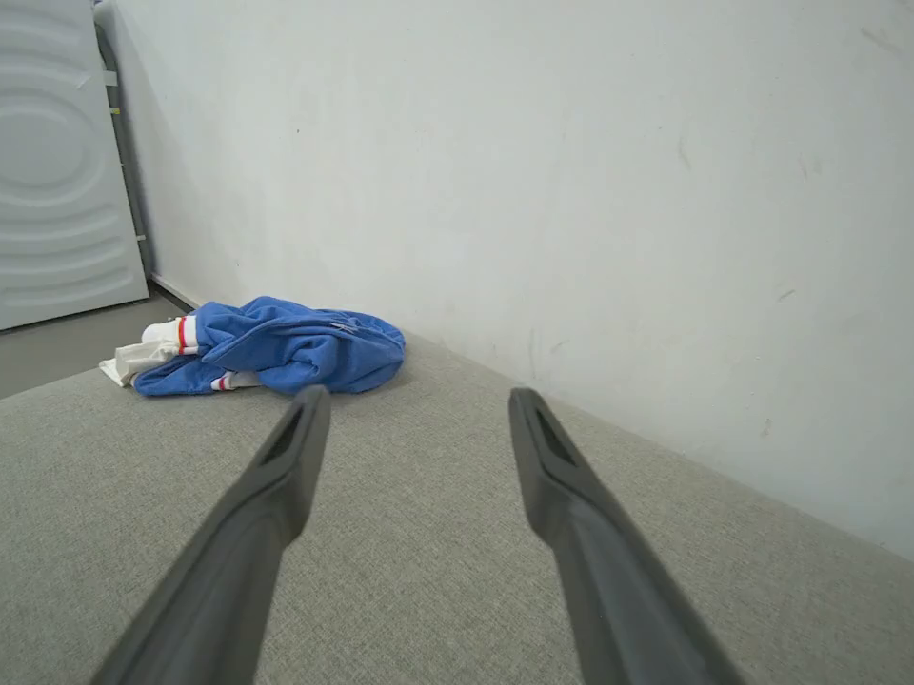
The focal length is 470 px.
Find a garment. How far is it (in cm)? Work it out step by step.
Position in the image: (302, 345)
Endpoints: (177, 346), (404, 343)
Span in pixels = sqrt((404 - 177)^2 + (346 - 343)^2) = 227 px
Actual span ≈ 20.4 cm
Distance from the camera = focal length * actual span / span in pixels = 470 * 20.4 / 227 = 42.2 cm
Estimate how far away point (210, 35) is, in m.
0.940
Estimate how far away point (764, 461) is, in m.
0.459
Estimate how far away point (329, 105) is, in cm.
75.1
